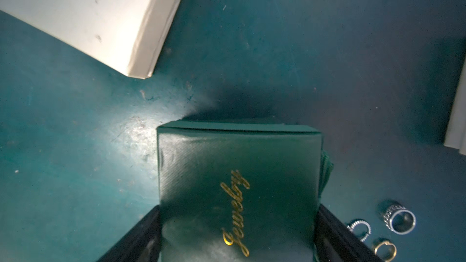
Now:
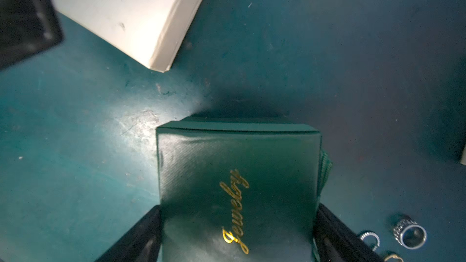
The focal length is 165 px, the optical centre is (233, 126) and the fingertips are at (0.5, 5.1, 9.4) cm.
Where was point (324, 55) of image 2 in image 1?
[300, 50]
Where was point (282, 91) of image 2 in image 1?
[262, 89]
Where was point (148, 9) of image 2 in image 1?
[122, 20]
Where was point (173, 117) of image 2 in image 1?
[159, 121]
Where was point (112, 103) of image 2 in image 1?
[100, 112]
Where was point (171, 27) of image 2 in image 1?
[146, 35]
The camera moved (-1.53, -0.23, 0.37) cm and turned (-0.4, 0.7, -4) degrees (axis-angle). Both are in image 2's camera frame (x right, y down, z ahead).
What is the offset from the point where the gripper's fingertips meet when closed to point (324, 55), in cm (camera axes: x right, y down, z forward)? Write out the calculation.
Match in image 1: (300, 50)
Lens distortion: small
Corrected for the turn = (300, 50) rotated by (0.4, -0.7, 4) degrees = (303, 54)
Disparity in x = 303 - 324 = -21 px
Pixels from centre = 303 - 233 = 70 px
Depth = (focal length * move right - pixels from centre * move ahead) / disparity = (165 * (-1.53) - 70 * 0.37) / (-21) = (-252.45 - 25.9) / (-21) = -278.35 / (-21) = 13.3 cm
Right of the camera: about 7.4 cm
Down from the camera: about -5.3 cm
From the fingertips = (right, down, depth) - fingertips = (7.4, -5.3, 13.3) - (0.5, 5.1, 9.4) = (6.9, -10.4, 3.9) cm
Would the fingertips close on that exact spot? no
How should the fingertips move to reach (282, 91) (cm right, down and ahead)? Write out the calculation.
Match in image 1: (262, 89)
Lens distortion: small
Corrected for the turn = (262, 89) rotated by (0.4, -0.7, 4) degrees = (263, 90)
Disparity in x = 263 - 282 = -19 px
Pixels from centre = 263 - 233 = 30 px
Depth = (focal length * move right - pixels from centre * move ahead) / disparity = (165 * (-1.53) - 30 * 0.37) / (-19) = (-252.45 - 11.1) / (-19) = -263.55 / (-19) = 13.9 cm
Right of the camera: about 4.1 cm
Down from the camera: about -2.7 cm
From the fingertips = (right, down, depth) - fingertips = (4.1, -2.7, 13.9) - (0.5, 5.1, 9.4) = (3.6, -7.8, 4.5) cm
Would the fingertips close on that exact spot? no
